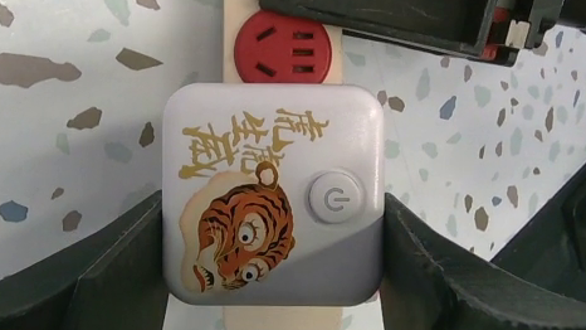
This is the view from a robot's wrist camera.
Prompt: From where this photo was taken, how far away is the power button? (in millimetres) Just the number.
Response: 119

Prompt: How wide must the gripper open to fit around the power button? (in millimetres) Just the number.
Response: 13

